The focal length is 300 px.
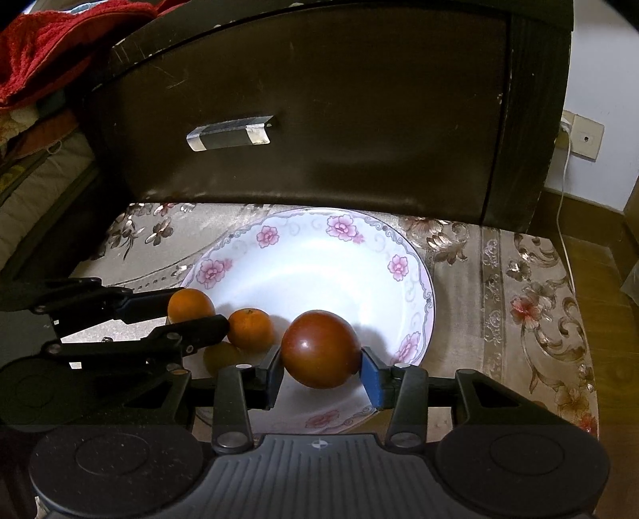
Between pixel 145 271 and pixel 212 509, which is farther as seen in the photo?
pixel 145 271

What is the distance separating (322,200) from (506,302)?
0.185 metres

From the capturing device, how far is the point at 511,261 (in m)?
0.206

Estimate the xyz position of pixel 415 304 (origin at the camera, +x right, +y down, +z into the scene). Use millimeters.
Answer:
(56, 13, 171)

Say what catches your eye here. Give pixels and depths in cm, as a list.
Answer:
- small mandarin [251,329]: 17.7 cm
- orange fruit [191,304]: 16.5 cm
- dark red tomato [322,349]: 12.3 cm
- yellowish fruit [221,357]: 17.1 cm

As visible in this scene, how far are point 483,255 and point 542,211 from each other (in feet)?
1.703

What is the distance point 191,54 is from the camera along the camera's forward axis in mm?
179

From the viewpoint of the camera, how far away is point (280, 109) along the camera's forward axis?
210 mm

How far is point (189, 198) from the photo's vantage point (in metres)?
0.331

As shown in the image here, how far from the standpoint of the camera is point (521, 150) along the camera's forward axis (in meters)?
0.166

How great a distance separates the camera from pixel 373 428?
154 mm

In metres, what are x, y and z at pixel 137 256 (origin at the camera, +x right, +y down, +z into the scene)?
(-0.215, -0.029, 0.298)

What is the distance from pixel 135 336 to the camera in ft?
0.744

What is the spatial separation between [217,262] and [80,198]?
312mm

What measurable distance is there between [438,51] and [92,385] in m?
0.254

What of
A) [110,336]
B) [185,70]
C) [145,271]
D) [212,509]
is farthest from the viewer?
[145,271]

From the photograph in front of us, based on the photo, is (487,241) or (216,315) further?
(487,241)

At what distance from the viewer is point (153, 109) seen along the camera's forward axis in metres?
0.235
